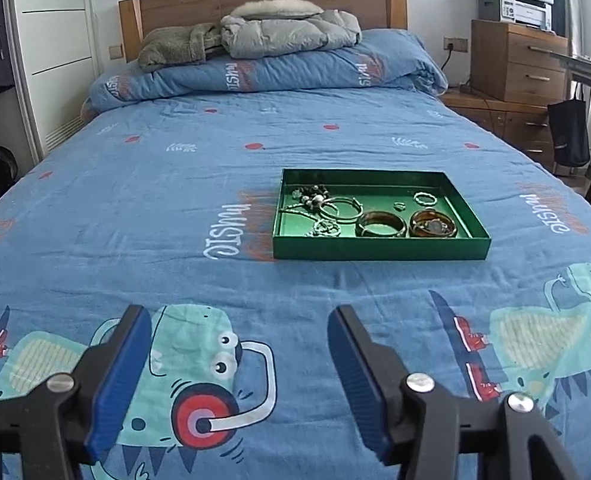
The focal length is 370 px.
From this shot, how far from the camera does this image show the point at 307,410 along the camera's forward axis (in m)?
0.30

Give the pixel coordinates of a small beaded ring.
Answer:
(423, 197)

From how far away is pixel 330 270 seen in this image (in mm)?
455

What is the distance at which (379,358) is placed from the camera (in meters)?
0.09

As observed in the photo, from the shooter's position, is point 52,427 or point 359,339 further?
point 359,339

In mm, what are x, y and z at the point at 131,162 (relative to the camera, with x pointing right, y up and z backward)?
(-384, 182, -786)

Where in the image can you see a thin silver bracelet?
(341, 209)

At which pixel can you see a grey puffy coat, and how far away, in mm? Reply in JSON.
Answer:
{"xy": [288, 30], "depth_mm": 1318}

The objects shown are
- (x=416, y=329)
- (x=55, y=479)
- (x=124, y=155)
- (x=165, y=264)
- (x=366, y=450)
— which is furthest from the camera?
(x=124, y=155)

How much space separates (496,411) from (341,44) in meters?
1.57

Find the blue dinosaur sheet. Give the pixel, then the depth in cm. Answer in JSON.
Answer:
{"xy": [137, 194], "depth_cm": 64.6}

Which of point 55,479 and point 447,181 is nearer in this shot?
point 55,479

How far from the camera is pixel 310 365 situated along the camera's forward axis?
1.131 ft

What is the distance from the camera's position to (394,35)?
59.40 inches

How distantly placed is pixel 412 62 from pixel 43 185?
57.42 inches

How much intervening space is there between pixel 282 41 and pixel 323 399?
1.37 m

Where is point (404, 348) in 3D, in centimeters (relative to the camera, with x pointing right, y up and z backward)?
(11.3, -11.0, -35.3)

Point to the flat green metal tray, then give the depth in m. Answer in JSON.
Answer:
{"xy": [376, 247], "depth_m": 0.457}

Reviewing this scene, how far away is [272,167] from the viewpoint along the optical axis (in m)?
0.73

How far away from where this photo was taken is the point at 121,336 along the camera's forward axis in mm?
92

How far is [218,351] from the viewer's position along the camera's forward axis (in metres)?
0.35

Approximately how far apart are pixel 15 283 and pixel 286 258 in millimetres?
405
